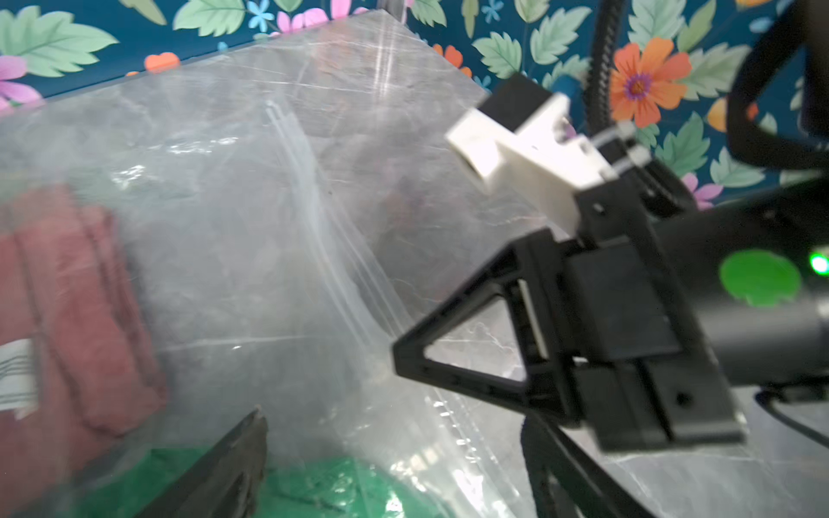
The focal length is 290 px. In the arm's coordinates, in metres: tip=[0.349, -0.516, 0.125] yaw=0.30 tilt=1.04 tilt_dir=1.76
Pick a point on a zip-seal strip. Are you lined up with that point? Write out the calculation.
Zip-seal strip: pixel (308, 201)
Where the gripper would land if lowered straight down: (370, 438)
Gap right in the image ≈ -0.064 m
Gap up in the image ≈ 0.168 m
Image right, in the arm's axes = (cos(yaw), sin(yaw)) = (cos(0.30), sin(0.30)) = (0.955, 0.296)
Image up, in the arm's axes = (-sin(yaw), cos(yaw)) = (-0.296, 0.955)
Move = gap right × image right + gap up × image up = -0.064 × (0.955, 0.296) + 0.168 × (-0.296, 0.955) = (-0.111, 0.141) m
Target = tip + move = (0.349, -0.516) + (-0.111, 0.141) = (0.238, -0.375) m
Distance to move = √((-0.111)² + 0.141²) = 0.179 m
Lined up (within 0.02 m)? 0.179 ≥ 0.02, so no
